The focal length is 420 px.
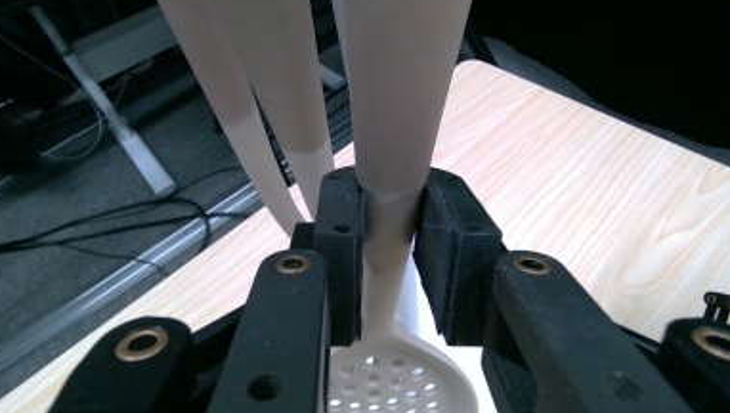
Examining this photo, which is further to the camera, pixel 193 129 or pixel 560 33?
pixel 193 129

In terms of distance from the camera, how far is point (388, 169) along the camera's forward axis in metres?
0.093

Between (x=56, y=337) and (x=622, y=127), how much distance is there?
1385mm

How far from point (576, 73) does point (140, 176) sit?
1.510 meters

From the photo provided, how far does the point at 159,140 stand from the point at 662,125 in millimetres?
1692

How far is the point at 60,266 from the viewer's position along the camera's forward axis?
1.255m

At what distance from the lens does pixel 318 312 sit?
0.207 ft

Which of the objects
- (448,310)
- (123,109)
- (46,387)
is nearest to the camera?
(448,310)

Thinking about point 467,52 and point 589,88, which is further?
point 467,52

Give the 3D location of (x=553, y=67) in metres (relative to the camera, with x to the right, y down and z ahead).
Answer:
(0.620, -0.457, 1.363)

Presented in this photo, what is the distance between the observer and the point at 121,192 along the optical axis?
1422 mm

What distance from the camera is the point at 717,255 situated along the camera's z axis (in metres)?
0.405

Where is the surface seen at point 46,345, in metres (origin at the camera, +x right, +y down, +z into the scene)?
(-0.860, 0.374, 1.104)

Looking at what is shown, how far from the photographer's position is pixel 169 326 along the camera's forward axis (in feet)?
0.203

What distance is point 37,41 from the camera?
57.19 inches

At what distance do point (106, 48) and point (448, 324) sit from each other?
5.400ft

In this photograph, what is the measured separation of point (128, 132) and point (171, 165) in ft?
0.712

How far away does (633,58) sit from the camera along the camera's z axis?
3.788 ft

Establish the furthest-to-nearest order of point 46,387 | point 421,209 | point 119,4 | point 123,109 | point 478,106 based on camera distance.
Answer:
1. point 123,109
2. point 119,4
3. point 478,106
4. point 46,387
5. point 421,209

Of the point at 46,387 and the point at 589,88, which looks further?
the point at 589,88

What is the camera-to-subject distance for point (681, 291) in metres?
0.386

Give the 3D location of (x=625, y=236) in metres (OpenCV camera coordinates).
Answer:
(0.268, 0.031, 0.427)

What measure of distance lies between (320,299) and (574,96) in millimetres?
1475
